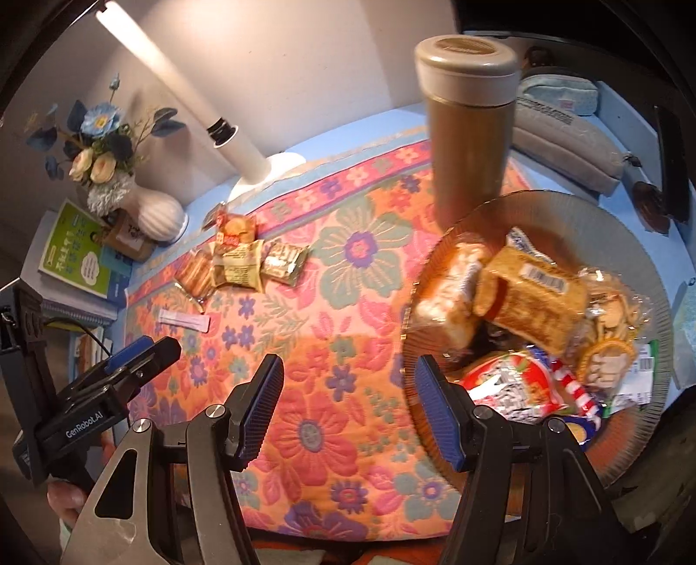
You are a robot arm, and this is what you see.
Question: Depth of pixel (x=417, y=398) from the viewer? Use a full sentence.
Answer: Pixel (x=417, y=398) has a depth from the camera of 16.8 centimeters.

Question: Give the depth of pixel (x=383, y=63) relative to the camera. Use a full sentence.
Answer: Pixel (x=383, y=63) has a depth from the camera of 30.1 centimeters.

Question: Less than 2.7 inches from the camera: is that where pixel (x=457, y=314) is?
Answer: no

